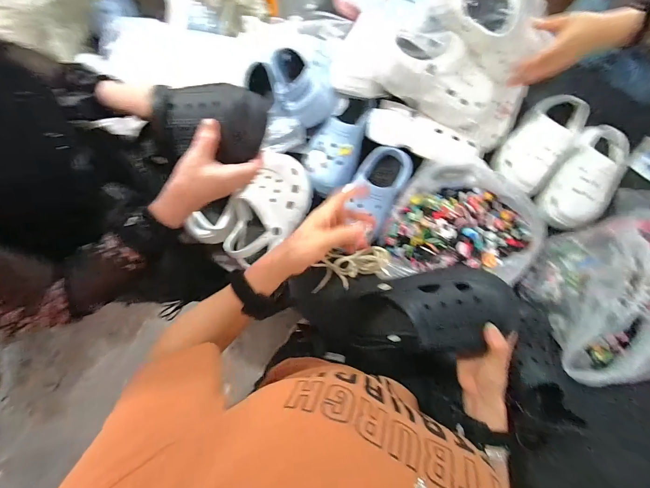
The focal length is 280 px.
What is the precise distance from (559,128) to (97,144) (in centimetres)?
88.6

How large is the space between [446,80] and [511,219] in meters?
0.324

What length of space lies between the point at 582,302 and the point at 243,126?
0.684 m

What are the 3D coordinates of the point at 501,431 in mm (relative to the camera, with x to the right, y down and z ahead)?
(229, 242, 363)

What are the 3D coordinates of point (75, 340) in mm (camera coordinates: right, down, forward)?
(-1179, 455, 1325)

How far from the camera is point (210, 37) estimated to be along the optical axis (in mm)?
697

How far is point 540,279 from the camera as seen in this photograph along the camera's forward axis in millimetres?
580

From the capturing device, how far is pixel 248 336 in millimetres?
1280

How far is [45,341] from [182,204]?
1507 millimetres

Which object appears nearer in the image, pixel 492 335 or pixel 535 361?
pixel 492 335

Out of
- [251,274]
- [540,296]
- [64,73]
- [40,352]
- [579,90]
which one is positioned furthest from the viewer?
[40,352]

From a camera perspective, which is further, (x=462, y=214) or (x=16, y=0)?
(x=16, y=0)

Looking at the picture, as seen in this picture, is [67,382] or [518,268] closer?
[518,268]

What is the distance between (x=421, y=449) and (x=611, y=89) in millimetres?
1064

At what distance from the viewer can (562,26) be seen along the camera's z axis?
51.6 cm

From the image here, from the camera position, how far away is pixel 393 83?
56.2 cm

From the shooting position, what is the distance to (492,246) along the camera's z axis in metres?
0.578

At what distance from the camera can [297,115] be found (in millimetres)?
581

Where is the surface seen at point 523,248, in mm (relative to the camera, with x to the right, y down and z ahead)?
(410, 10, 580)

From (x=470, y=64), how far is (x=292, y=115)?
359mm

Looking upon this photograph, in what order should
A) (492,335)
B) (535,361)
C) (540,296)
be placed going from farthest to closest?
(540,296) > (535,361) > (492,335)

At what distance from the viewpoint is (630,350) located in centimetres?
54.4

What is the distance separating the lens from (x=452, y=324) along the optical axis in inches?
14.74
